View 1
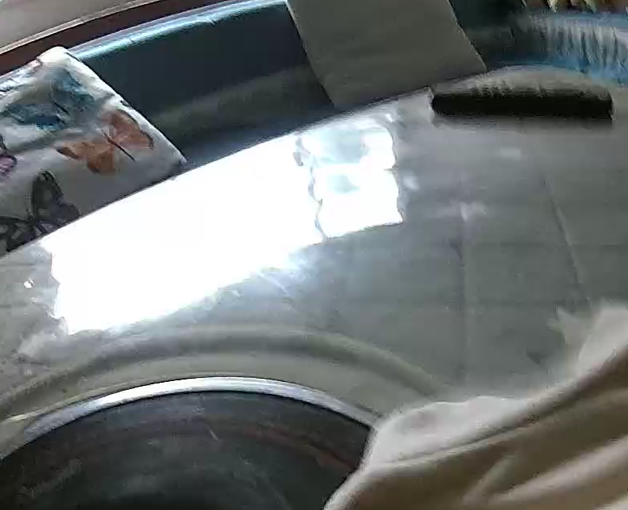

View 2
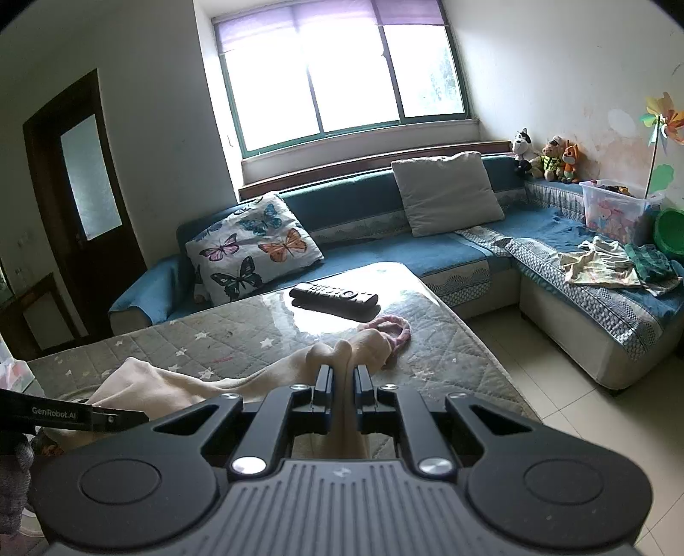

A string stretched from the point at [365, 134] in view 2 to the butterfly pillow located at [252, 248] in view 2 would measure 145.9 centimeters.
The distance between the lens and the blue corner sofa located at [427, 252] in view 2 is 147.3 centimeters.
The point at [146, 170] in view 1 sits 139.3 centimeters from the camera.
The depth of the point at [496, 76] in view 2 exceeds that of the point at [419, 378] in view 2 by 149.0 centimeters.
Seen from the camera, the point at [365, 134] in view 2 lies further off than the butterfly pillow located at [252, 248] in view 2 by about 78.3 centimeters.
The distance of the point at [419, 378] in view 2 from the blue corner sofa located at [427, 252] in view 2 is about 123.5 centimeters.
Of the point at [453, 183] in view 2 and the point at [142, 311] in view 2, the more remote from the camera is the point at [453, 183] in view 2.
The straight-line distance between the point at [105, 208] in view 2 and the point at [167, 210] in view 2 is 84.9 centimeters.
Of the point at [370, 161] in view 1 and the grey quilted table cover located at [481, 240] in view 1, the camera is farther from the point at [370, 161] in view 1.
